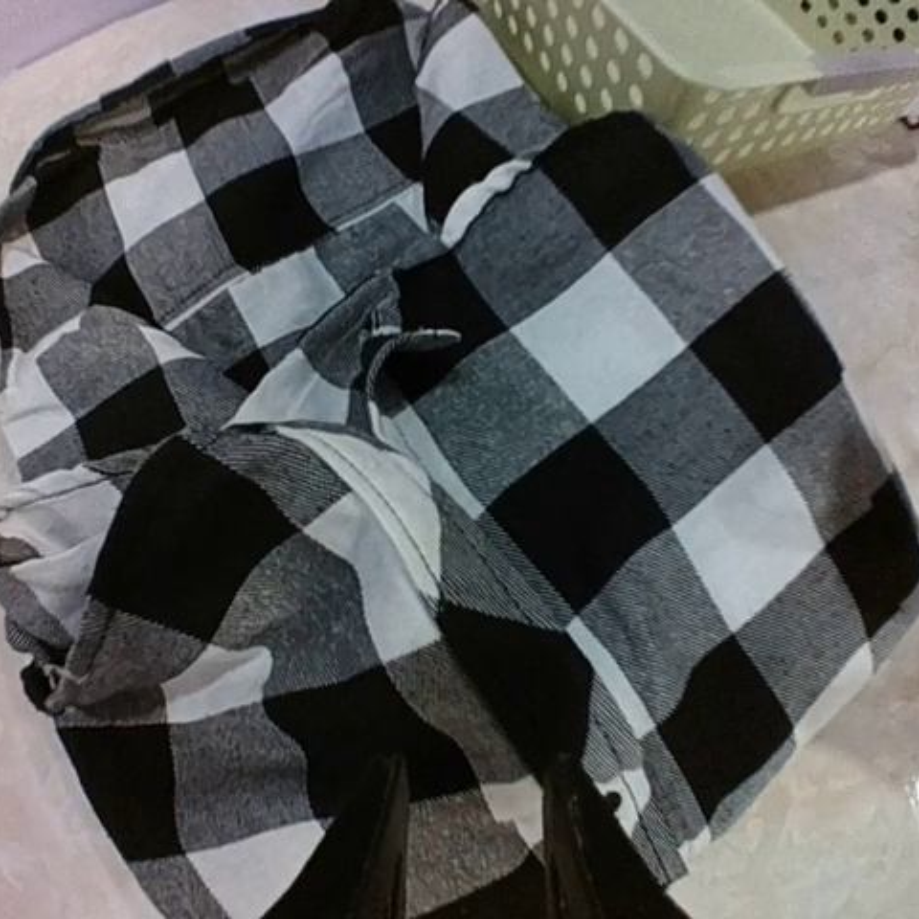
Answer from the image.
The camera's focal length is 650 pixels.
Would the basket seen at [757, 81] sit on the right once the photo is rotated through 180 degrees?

no

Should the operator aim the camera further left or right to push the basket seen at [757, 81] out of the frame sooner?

left

